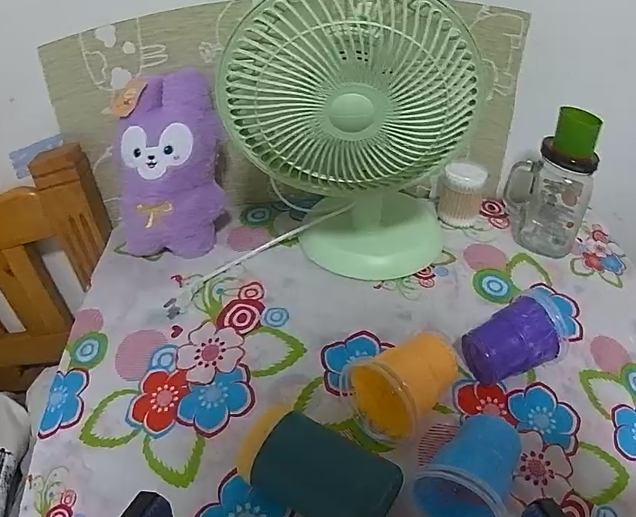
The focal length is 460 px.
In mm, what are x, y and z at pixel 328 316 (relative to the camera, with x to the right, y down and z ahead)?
(11, 60, 476)

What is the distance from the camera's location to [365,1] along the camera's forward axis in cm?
30.5

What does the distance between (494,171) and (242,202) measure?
36.1 cm

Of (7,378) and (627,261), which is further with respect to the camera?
(7,378)

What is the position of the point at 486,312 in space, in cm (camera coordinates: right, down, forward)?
(18.1, 5.4, 47.2)

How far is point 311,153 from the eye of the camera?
0.388 metres

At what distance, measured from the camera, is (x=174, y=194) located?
0.519m

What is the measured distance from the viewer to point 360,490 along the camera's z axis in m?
0.277

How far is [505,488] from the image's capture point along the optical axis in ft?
0.877

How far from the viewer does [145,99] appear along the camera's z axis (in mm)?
503

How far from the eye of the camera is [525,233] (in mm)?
550

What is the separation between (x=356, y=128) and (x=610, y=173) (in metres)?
0.507

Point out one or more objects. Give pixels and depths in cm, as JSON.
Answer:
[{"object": "small cotton-swab jar", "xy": [463, 193], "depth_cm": 56.1}, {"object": "purple cup", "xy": [516, 341], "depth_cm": 37.0}, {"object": "green desk fan", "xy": [350, 123], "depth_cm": 35.7}, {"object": "orange cup", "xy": [400, 381], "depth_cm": 32.4}, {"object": "purple plush toy", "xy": [167, 168], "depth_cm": 50.8}, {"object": "dark teal cup", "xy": [325, 476], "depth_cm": 28.6}]

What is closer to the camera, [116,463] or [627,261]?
[116,463]

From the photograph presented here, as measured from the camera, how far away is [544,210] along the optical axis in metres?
0.511

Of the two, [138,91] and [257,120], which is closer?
[257,120]

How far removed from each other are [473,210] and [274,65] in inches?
13.81

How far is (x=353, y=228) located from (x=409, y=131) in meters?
0.205
